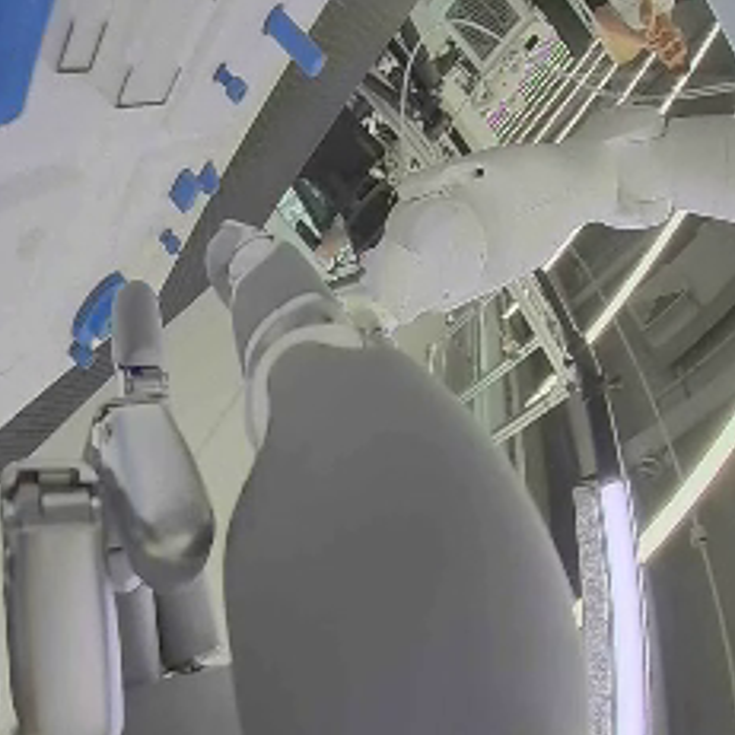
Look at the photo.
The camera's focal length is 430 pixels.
Query: How far back from the lens is pixel (97,297)? Roughly is fine.
Result: Roughly 29 centimetres.
Query: How far back from the lens is pixel (278,84)? Roughly is fine.
Result: Roughly 37 centimetres.
Query: How far back from the lens is pixel (20,386)? Roughly is fine.
Result: Roughly 26 centimetres.
Query: How far back from the lens is pixel (77,237)? Roughly is fine.
Result: Roughly 22 centimetres.
Query: How far back from the lens is pixel (294,151)? Roughly is fine.
Result: Roughly 61 centimetres.
